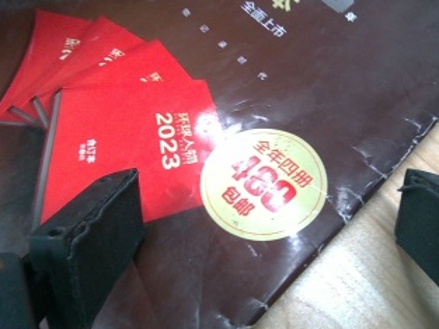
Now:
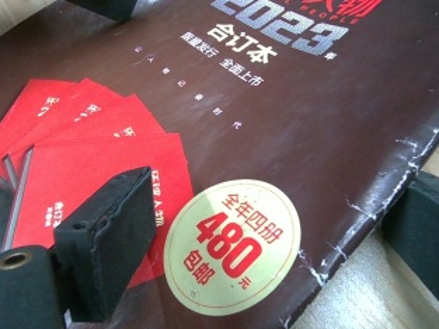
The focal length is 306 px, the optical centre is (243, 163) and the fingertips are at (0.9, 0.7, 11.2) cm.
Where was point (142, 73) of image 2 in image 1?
[161, 14]
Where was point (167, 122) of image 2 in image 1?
[193, 68]
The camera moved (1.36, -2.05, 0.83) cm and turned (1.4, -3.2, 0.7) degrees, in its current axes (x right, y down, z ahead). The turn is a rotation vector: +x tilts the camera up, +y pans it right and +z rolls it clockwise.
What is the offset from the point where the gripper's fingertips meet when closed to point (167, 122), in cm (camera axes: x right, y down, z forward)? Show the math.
In image 1: (193, 68)
Lens distortion: small
With the camera's turn undone = (193, 68) rotated by (-1.4, 3.2, -0.7) degrees = (210, 77)
Parallax in y = 77 − 122 = -45 px
Pixels from centre = 77 − 163 = -86 px
Depth = (focal length × move down − pixels from centre × move ahead) / parallax = (306 × (-2.05) − (-86) × 0.83) / (-45) = (-627.3 − (-71.38)) / (-45) = -555.92 / (-45) = 12.4 cm
Right of the camera = (x − centre x) × depth / focal length = (167 − 243) × 12.4 / 306 = -3.1 cm
Down from the camera = (y − centre y) × depth / focal length = (122 − 163) × 12.4 / 306 = -1.7 cm
Offset = (right, down, depth) − fingertips = (-3.1, -1.7, 12.4) − (0.9, 0.7, 11.2) = (-4.0, -2.4, 1.2) cm
Between the fingers? no
